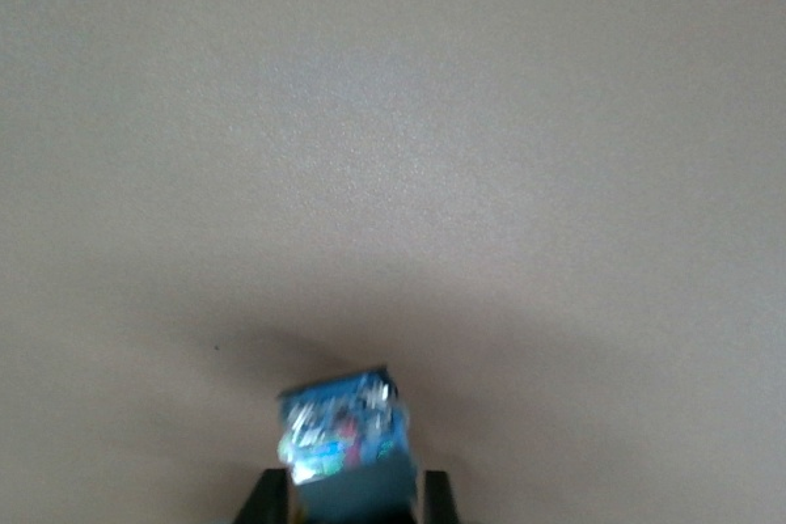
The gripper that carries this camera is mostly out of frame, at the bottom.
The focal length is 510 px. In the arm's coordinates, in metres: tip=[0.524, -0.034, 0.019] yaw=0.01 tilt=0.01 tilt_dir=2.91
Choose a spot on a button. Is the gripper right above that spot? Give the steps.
Button: at (342, 439)
Spot straight below the gripper: (357, 500)
Offset right in the image ≈ -0.002 m
Offset up in the image ≈ 0.029 m
Image right, in the arm's axes = (cos(yaw), sin(yaw)) = (cos(0.01), sin(0.01)) = (1.000, 0.010)
Image up, in the arm's axes = (-sin(yaw), cos(yaw)) = (-0.010, 1.000)
Move = offset right · image right + offset up · image up = -0.002 · (1.000, 0.010) + 0.029 · (-0.010, 1.000) = (-0.002, 0.029) m
New position = tip + move = (0.524, -0.034) + (-0.002, 0.029) = (0.522, -0.005) m
Distance to move = √((-0.002)² + 0.029²) = 0.029 m
Lined up (within 0.02 m)? 0.029 ≥ 0.02, so no
